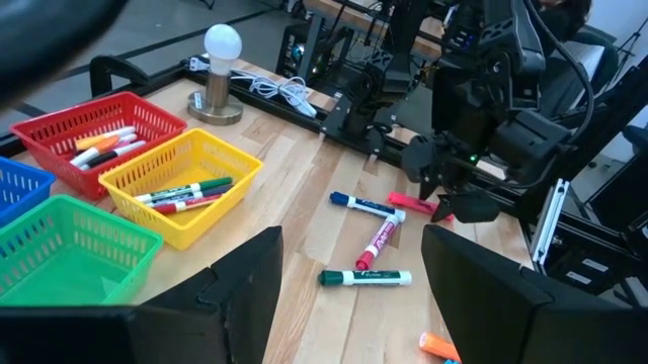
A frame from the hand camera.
[request] What's the distance from my viewpoint to pixel (359, 155) in centimetres? Roughly is fine. Leave out the unit.
[reply] 63
[request] Check whether the distance from the camera to pixel (520, 100) is below 60 centimetres.
[reply] Yes.
[request] Depth to pixel (290, 270), please. (in centimetres) Roughly is fine. Leave out the unit.
[reply] 39
[request] How much more depth does pixel (500, 218) have than pixel (217, 205) in centimetres? Roughly is fine. Leave out the unit.
[reply] 25
[request] Pixel (61, 232) — depth in centimetres? Roughly is fine. Leave out the unit.
[reply] 32
[request] How far back from the lens is pixel (287, 266) in centimetres? Roughly is fine. Leave out the unit.
[reply] 39
